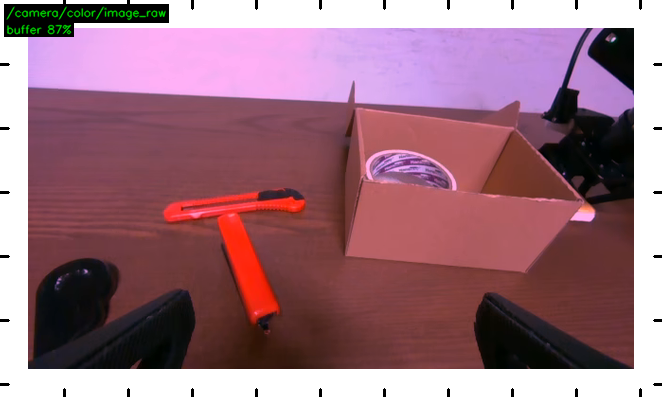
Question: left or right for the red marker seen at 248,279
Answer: left

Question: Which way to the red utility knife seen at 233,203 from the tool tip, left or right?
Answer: left

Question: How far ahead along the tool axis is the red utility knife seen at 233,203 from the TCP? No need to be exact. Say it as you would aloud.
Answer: nine inches

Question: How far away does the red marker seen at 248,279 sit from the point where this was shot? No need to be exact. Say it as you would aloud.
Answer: nine inches

